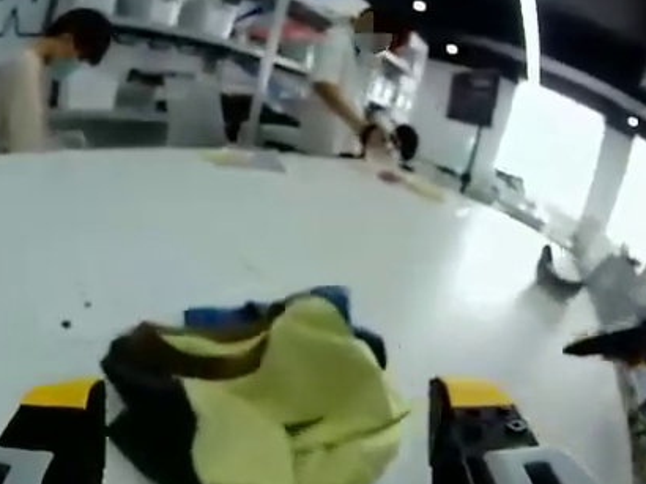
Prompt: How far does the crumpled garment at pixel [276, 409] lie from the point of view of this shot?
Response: Looks like 19.6 cm.

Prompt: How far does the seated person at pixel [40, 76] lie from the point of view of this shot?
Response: Looks like 68.2 cm.

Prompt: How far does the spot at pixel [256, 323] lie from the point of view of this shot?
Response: Looks like 27.0 cm.

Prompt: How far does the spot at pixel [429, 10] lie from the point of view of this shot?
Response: Looks like 388.8 cm.

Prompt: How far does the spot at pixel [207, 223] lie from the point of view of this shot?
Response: Looks like 49.1 cm.

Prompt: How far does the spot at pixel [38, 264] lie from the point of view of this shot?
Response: Looks like 26.2 cm.

